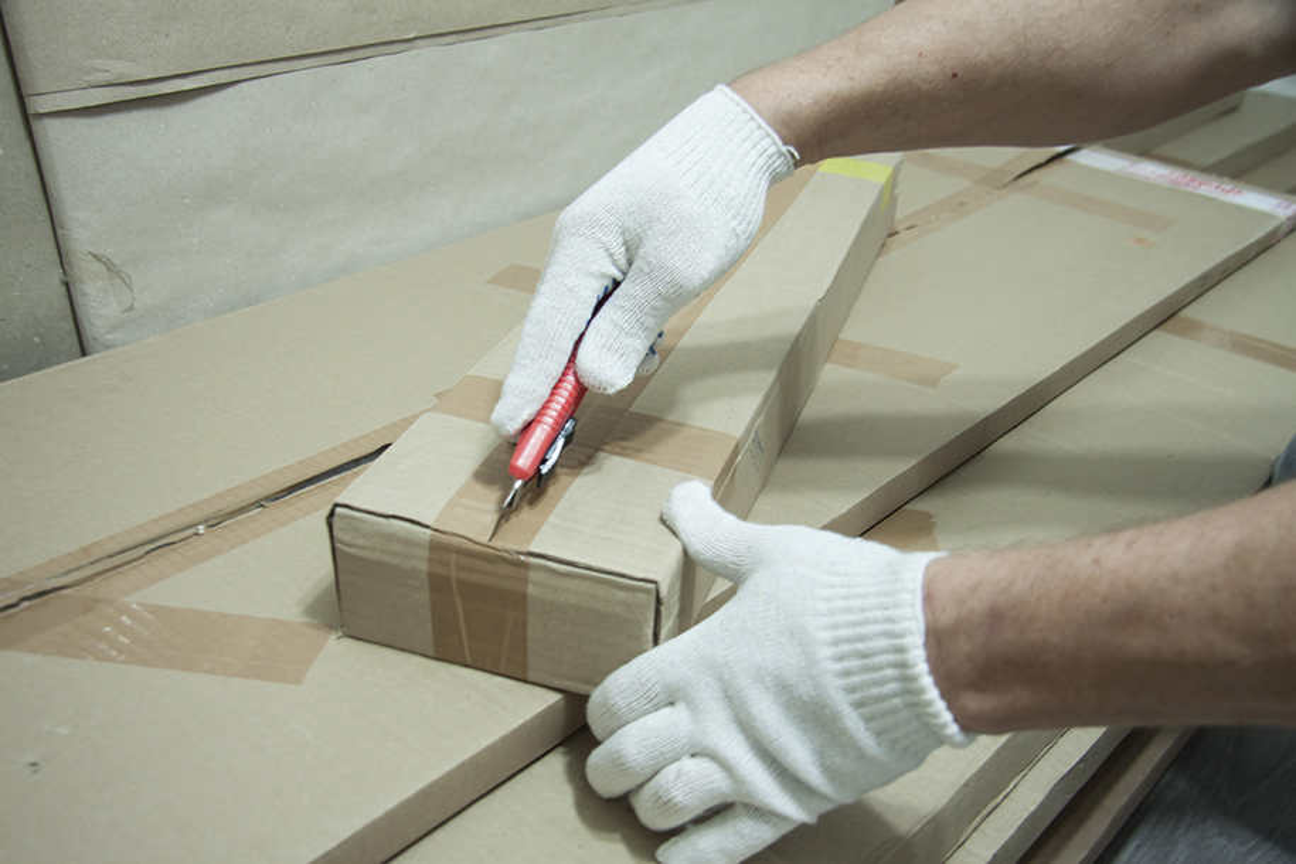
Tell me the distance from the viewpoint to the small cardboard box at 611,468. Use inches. Approximately 26.0 in
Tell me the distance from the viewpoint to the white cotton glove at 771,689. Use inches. Approximately 22.5 in
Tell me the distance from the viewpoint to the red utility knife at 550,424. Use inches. Approximately 24.9 in
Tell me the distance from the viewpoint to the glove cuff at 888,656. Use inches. Approximately 21.5 in
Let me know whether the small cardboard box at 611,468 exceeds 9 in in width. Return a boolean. False
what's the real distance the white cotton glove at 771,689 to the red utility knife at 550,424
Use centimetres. Approximately 17.6 cm
